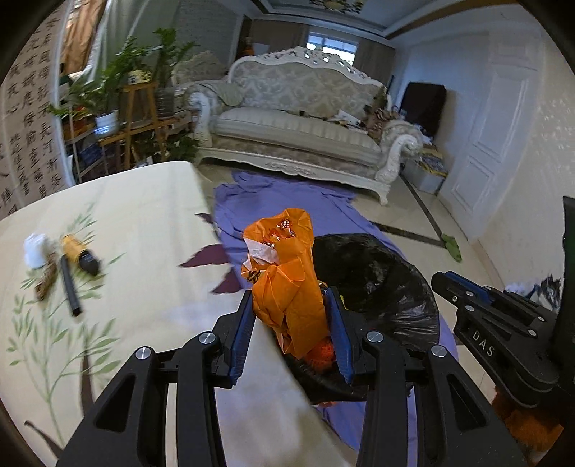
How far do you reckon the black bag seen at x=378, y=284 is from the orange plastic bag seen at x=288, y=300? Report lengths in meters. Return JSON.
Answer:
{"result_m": 0.323}
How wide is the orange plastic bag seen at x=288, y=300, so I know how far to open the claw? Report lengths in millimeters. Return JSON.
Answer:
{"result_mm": 34}
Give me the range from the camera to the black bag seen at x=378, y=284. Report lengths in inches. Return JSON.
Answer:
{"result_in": 15.0}
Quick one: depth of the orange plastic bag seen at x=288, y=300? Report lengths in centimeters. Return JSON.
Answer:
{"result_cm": 10.6}
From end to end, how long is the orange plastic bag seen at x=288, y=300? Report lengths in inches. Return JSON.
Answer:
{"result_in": 3.3}
